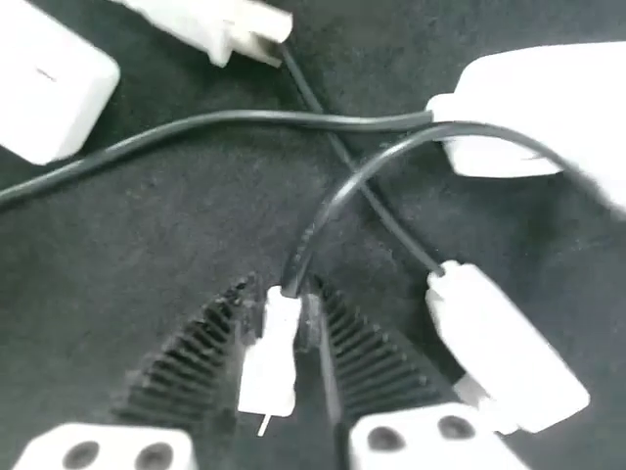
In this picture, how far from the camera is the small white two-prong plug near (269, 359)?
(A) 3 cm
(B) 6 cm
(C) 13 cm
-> C
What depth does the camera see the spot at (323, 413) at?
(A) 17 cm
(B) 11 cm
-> A
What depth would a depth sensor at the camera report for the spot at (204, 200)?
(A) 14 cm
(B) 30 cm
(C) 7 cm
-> A
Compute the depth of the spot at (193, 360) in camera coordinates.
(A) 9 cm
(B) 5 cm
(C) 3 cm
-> A
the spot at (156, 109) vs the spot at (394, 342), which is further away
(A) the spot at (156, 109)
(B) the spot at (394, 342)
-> A
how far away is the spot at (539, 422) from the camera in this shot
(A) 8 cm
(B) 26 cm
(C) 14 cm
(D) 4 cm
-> C
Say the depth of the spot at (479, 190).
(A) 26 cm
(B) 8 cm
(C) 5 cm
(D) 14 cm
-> D
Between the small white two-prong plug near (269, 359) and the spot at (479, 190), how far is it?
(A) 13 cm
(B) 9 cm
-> B
